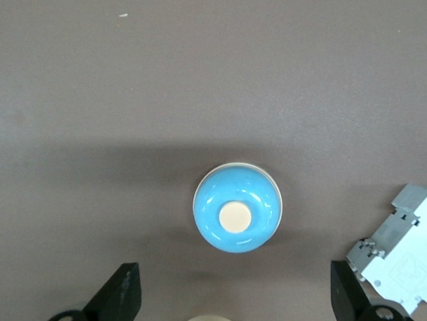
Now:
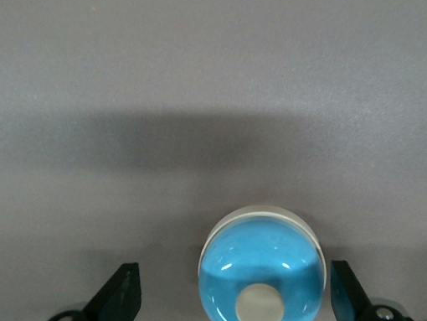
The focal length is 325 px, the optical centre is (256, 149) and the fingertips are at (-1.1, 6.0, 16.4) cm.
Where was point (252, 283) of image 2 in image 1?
[229, 201]
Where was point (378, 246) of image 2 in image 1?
[320, 190]
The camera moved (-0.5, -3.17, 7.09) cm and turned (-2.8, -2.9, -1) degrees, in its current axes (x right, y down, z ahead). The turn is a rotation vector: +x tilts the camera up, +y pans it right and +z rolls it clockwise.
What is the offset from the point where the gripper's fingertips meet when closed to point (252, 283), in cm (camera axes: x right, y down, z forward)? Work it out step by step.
In image 1: (229, 201)
Lens distortion: small
Without the rotation = (229, 201) rotated by (2.8, 2.9, 1) degrees = (245, 184)
Disparity in y = 184 − 283 = -99 px
Pixels from centre = 184 − 149 = 35 px
Depth = (focal length × move down − pixels from centre × move ahead) / disparity = (325 × (-3.17) − 35 × 7.09) / (-99) = (-1030.25 − 248.15) / (-99) = -1278.4 / (-99) = 12.9 cm
Right of the camera = (x − centre x) × depth / focal length = (252 − 256) × 12.9 / 325 = -0.2 cm
Down from the camera = (y − centre y) × depth / focal length = (283 − 149) × 12.9 / 325 = 5.3 cm
From the fingertips = (right, down, depth) − fingertips = (-0.2, 5.3, 12.9) − (-1.1, 6.0, 16.4) = (0.9, -0.7, -3.5) cm
If I closed now, would that point be between the fingertips? maybe
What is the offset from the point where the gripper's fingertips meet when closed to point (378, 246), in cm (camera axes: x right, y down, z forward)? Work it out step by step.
In image 1: (320, 190)
Lens distortion: small
Without the rotation = (320, 190) rotated by (2.8, 2.9, 1) degrees = (336, 176)
Disparity in y = 176 − 246 = -70 px
Pixels from centre = 176 − 149 = 27 px
Depth = (focal length × move down − pixels from centre × move ahead) / disparity = (325 × (-3.17) − 27 × 7.09) / (-70) = (-1030.25 − 191.43) / (-70) = -1221.68 / (-70) = 17.5 cm
Right of the camera = (x − centre x) × depth / focal length = (378 − 256) × 17.5 / 325 = 6.6 cm
Down from the camera = (y − centre y) × depth / focal length = (246 − 149) × 17.5 / 325 = 5.2 cm
From the fingertips = (right, down, depth) − fingertips = (6.6, 5.2, 17.5) − (-1.1, 6.0, 16.4) = (7.7, -0.8, 1.1) cm
If I closed now, would that point be between the fingertips? no
